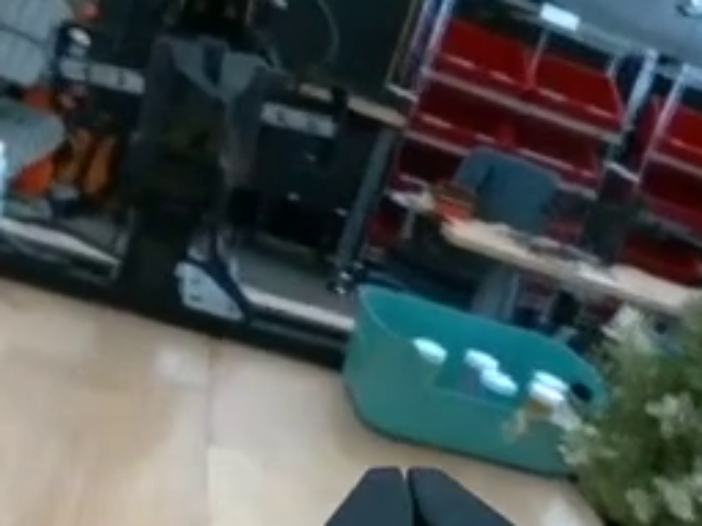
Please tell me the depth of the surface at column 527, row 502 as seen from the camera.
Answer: 63.5 cm
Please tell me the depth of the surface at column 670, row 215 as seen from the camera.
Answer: 428.8 cm
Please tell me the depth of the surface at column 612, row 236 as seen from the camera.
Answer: 315.3 cm
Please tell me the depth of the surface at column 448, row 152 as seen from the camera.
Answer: 447.8 cm
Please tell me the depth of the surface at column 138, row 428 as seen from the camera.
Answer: 53.6 cm
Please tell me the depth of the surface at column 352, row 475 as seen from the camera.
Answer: 57.6 cm
